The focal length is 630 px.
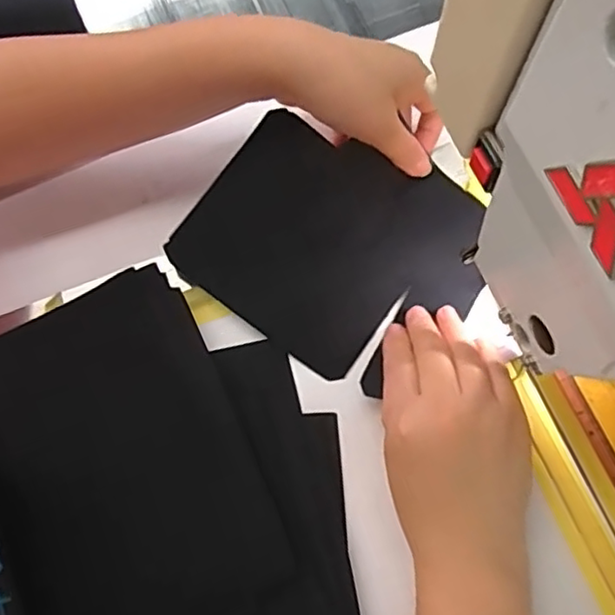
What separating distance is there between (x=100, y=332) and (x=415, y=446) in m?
0.20

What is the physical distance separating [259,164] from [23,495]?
0.736 ft

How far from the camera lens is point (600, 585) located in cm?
33.2

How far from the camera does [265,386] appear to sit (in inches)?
14.28

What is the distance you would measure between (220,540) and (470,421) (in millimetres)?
149

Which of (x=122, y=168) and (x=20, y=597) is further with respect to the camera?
(x=122, y=168)

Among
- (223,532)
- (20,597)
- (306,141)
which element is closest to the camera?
(20,597)

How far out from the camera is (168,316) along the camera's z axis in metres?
0.38

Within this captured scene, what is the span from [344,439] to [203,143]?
0.21 m

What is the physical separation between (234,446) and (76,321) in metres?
0.12

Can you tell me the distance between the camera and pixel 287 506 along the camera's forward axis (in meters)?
0.35

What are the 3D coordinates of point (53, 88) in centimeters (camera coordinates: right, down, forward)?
(-13.2, -11.4, 33.0)

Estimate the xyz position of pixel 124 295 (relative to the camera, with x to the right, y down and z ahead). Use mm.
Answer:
(-109, -7, 379)

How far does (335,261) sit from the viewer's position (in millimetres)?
383

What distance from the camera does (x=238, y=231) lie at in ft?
1.25

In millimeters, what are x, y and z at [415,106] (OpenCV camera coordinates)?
(67, -125, 392)

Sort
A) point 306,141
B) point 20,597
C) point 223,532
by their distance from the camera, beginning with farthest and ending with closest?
1. point 306,141
2. point 223,532
3. point 20,597

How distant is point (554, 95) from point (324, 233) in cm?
21.1

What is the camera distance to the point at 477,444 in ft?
0.95

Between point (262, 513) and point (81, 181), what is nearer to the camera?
point (262, 513)

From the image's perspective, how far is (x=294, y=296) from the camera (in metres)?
0.38

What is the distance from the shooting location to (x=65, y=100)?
33.3 cm

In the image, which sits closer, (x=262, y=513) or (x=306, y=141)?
(x=262, y=513)
